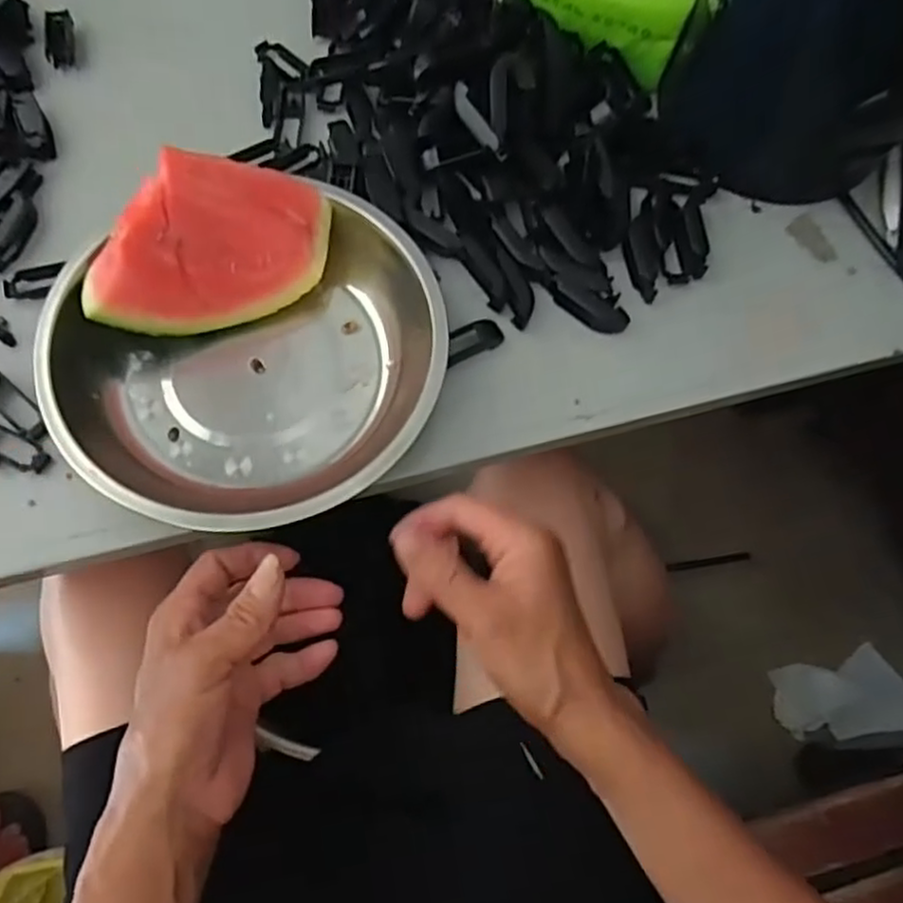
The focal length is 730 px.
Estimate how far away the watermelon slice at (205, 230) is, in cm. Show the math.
Edge pixels: (94, 258), (327, 257)
Actual size: about 12.4 cm
Size in pixels = sqrt((327 - 94)^2 + (258 - 257)^2) = 233 px
Depth = focal length * actual size / size in pixels = 730 * 12.4 / 233 = 38.8 cm
